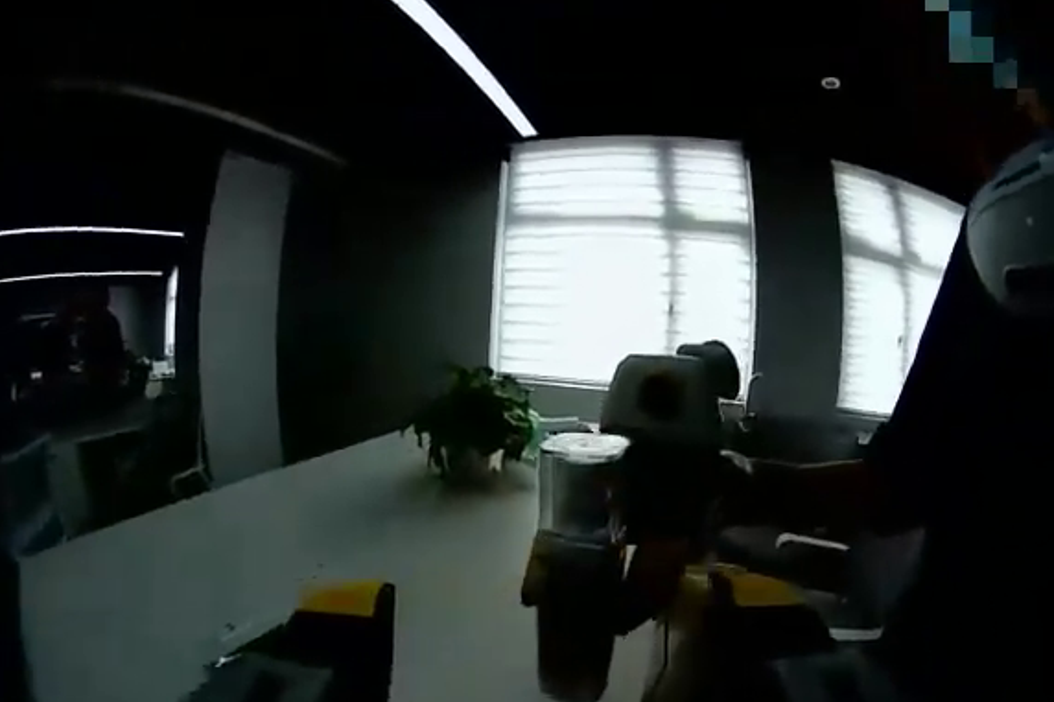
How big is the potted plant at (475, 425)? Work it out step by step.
Actual size ≈ 29.6 cm
Endpoints: (439, 396), (516, 459)
Apparent size = √((516 − 439)² + (459 − 396)²) = 99 px
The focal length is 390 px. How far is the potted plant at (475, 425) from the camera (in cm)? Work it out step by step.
Depth = focal length × actual size ÷ apparent size = 390 × 29.6 ÷ 99 = 116.6 cm
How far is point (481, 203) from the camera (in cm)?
255.0
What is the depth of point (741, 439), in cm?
224.2
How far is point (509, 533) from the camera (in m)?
0.861
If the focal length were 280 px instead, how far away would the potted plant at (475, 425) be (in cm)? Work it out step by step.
Depth = focal length × actual size ÷ apparent size = 280 × 29.6 ÷ 99 = 83.7 cm
